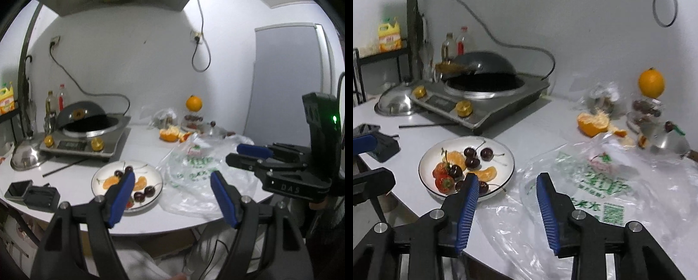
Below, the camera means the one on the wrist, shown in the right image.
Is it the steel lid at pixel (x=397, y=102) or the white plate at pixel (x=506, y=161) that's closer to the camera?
The white plate is closest.
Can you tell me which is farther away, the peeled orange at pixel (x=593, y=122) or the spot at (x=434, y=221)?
The peeled orange at pixel (x=593, y=122) lies farther out.
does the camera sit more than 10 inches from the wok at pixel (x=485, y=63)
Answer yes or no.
yes
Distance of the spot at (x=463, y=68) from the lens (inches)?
About 20.1 inches from the camera.
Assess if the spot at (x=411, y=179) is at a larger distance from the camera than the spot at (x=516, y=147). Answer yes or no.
no
